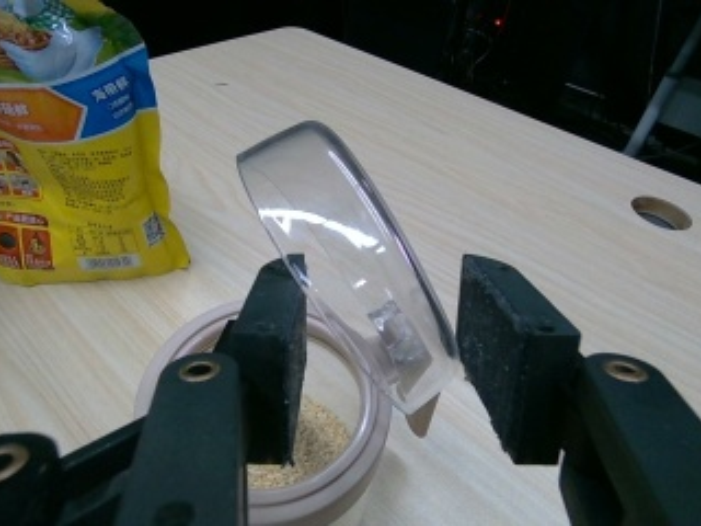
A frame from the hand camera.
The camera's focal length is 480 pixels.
> does the jar at (318, 485) exceed 2.7 inches in distance from the camera
True or false?
True.
> Find the distance between the pouch at (33, 143) and the camera. Measure in inches. No need to be exact.
9 inches.
> Could you estimate how far point (191, 235) is from the camera, in inches? No need to be exact.
13 inches.
> Checking: how far is point (77, 213) from my camera right now, in inches? No need to be exact.
10 inches.
> Is it the case that point (204, 66) lies farther from the camera than point (439, 187)? True or false?
True.
> Is point (557, 250) more distant from the camera than 31 inches? True or false?
False.
